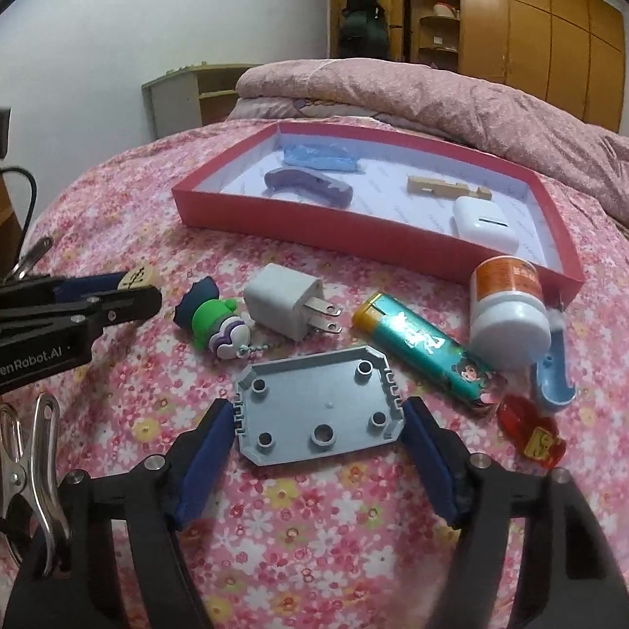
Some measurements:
### in camera coordinates (x right, y up, z forward), what is the position of the red charm? use meters.
0.090, -0.046, 0.096

### Locate the teal lighter in 3D relative to the camera. Output x, y, z in meters, where the axes are x right, y up, z forward.
0.029, 0.004, 0.136

